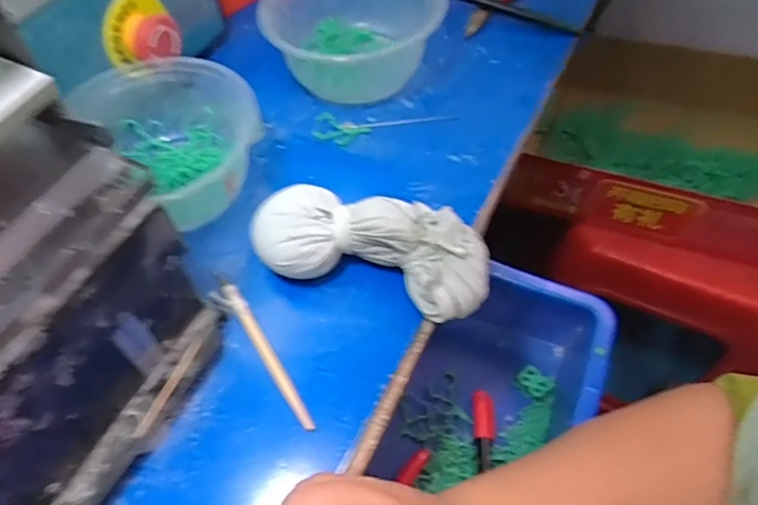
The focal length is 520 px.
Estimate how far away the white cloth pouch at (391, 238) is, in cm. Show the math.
Edges: (255, 211), (488, 281)
Physical size parallel to the image plane ≈ 14.6 cm
Size in the image = √((488 − 255)² + (281 − 211)²) = 243 px
Distance = focal length × physical size ÷ size in the image = 520 × 14.6 ÷ 243 = 31.2 cm
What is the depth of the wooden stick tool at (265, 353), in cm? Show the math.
Edges: (220, 285), (315, 425)
Physical size parallel to the image plane ≈ 9.9 cm
Size in the image = √((315 − 220)² + (425 − 285)²) = 169 px
Distance = focal length × physical size ÷ size in the image = 520 × 9.9 ÷ 169 = 30.5 cm
